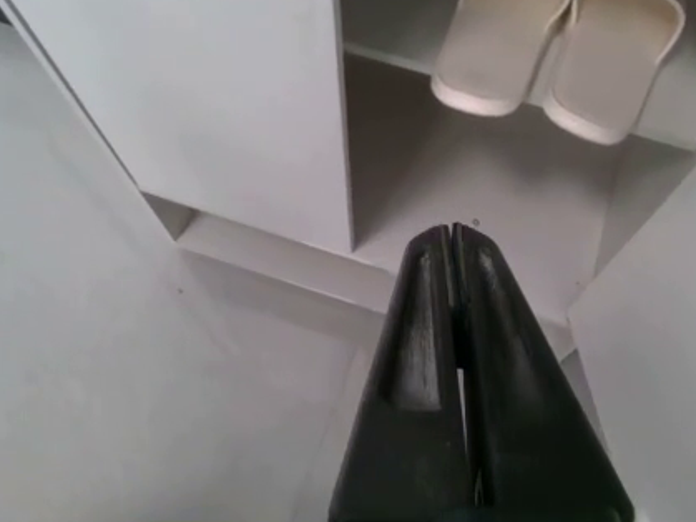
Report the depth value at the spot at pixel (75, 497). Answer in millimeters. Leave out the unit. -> 797
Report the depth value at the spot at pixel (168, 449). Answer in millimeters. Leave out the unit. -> 816
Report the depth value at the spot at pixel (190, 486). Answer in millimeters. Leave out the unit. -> 793
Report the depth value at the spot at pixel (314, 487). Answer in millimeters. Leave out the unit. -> 781
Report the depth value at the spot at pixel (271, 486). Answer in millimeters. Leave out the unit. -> 785
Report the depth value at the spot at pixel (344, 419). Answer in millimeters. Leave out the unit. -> 817
